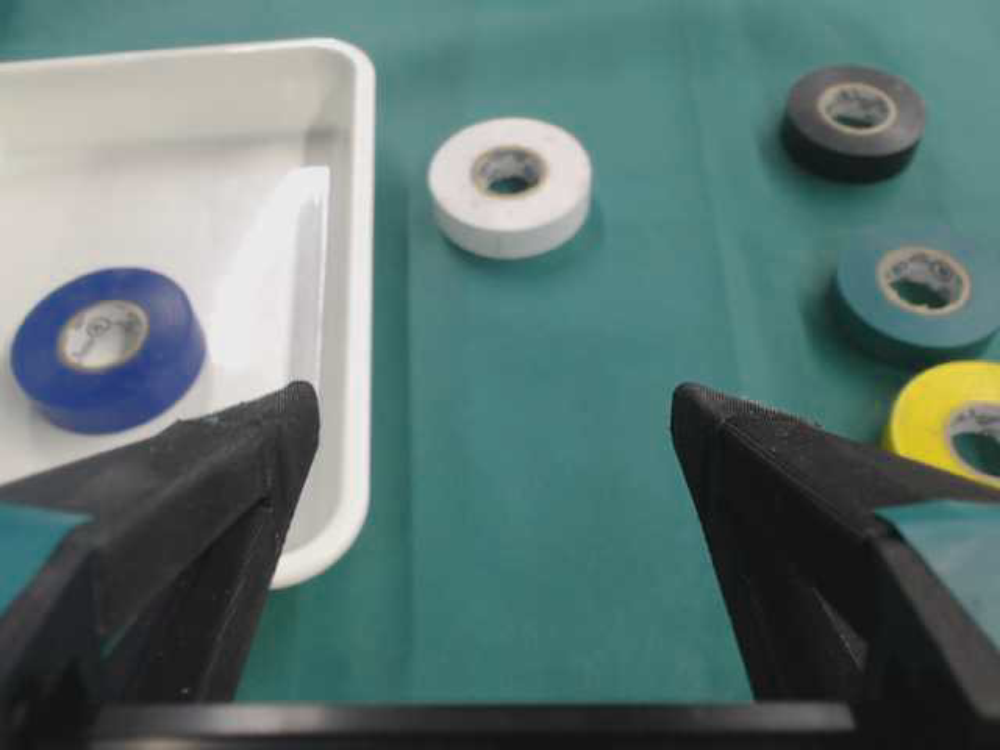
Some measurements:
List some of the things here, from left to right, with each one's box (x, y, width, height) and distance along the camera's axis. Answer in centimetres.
1. white plastic tray: [0, 41, 375, 545]; 50.1 cm
2. blue tape roll: [11, 269, 194, 164]; 42.5 cm
3. white tape roll: [428, 119, 164, 140]; 48.9 cm
4. black tape roll: [783, 67, 142, 114]; 49.0 cm
5. blue tape roll: [834, 230, 166, 136]; 43.0 cm
6. yellow tape roll: [883, 361, 117, 127]; 38.2 cm

